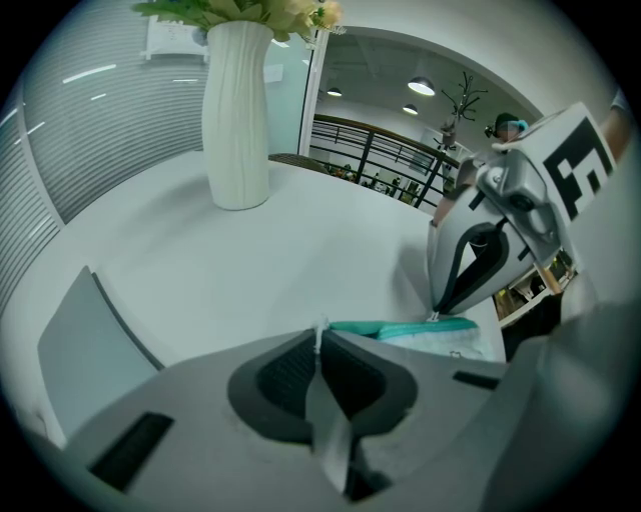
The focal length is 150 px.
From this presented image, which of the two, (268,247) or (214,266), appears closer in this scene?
(214,266)

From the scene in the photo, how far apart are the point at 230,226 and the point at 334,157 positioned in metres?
2.867

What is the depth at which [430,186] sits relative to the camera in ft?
3.286

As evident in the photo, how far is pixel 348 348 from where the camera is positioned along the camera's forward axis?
79 millimetres

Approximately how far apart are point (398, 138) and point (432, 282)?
1.663 meters

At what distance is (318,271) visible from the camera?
0.487 ft

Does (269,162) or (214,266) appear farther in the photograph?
(269,162)

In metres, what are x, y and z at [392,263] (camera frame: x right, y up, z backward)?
(0.090, -0.009, -0.174)

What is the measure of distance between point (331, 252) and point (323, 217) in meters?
0.069

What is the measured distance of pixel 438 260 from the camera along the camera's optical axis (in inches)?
4.21

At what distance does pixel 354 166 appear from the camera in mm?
2376

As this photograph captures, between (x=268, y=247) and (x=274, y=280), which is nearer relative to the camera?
(x=274, y=280)

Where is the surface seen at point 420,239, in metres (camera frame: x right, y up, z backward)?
(0.170, 0.027, -0.224)

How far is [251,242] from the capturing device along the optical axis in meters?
0.159

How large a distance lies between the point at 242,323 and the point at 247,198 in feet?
0.527

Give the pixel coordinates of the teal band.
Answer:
(402,328)

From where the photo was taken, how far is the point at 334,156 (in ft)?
7.896

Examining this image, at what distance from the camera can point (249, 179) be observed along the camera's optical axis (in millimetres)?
173
